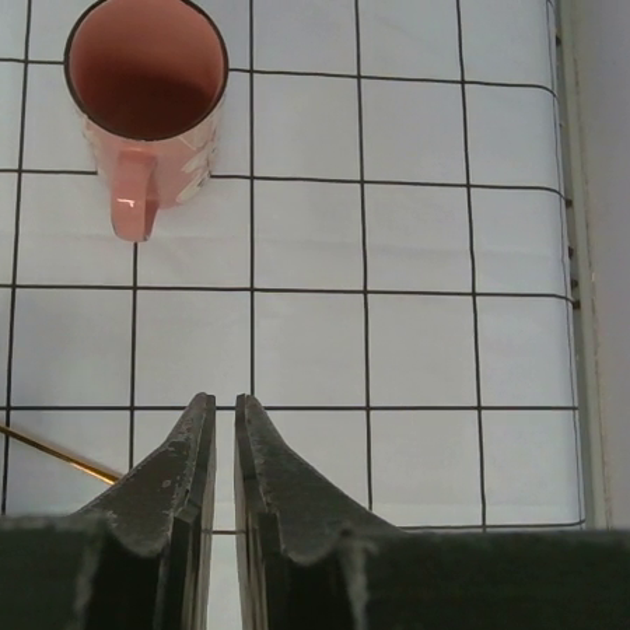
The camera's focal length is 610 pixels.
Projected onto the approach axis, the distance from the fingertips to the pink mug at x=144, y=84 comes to 0.284 meters.
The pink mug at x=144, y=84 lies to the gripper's left.
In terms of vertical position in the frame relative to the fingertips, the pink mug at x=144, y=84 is further up.
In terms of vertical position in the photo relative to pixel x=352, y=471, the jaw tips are further up.
